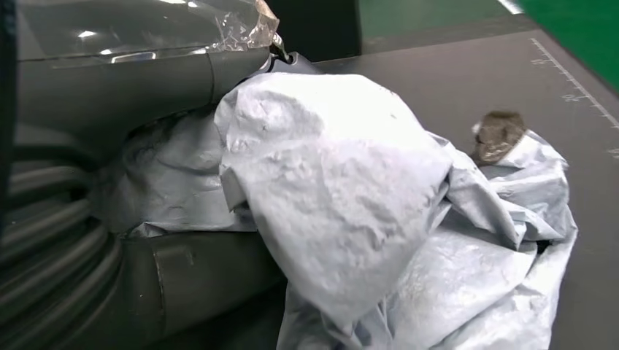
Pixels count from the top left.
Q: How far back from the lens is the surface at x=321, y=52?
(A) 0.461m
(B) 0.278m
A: B
